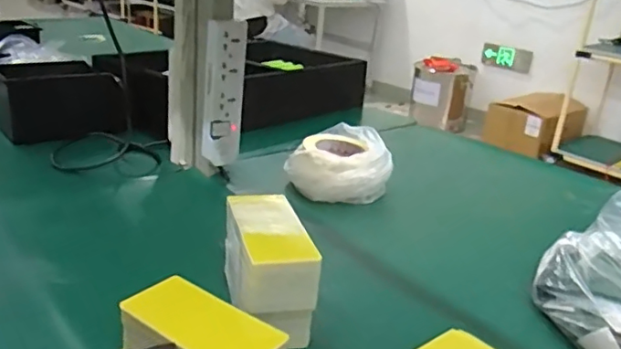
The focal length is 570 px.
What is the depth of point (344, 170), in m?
0.93
